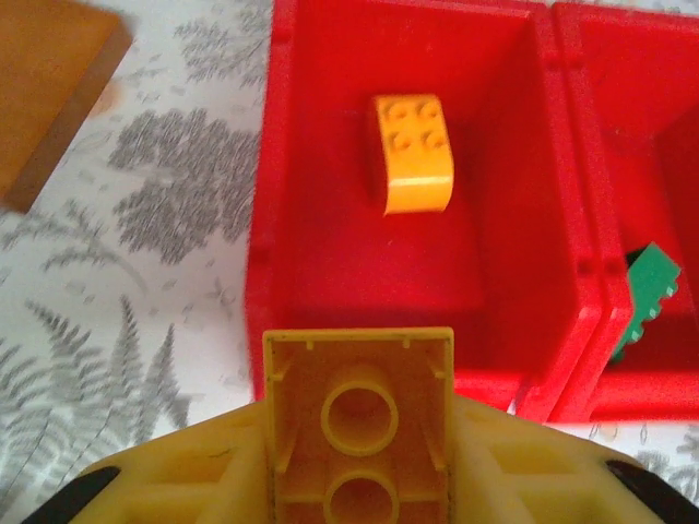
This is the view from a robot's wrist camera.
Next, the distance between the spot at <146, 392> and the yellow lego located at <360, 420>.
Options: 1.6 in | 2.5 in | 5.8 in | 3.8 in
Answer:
5.8 in
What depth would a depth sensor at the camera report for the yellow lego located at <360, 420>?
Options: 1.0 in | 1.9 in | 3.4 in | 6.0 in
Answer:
3.4 in
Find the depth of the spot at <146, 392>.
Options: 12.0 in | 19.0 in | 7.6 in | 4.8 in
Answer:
7.6 in
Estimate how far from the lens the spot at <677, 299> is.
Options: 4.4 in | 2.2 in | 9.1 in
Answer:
9.1 in
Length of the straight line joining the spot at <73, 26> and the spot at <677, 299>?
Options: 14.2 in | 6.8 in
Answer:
14.2 in
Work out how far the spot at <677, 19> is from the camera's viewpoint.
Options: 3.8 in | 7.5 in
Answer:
7.5 in
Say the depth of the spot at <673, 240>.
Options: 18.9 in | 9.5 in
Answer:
9.5 in
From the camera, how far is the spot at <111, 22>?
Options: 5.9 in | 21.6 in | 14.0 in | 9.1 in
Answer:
9.1 in
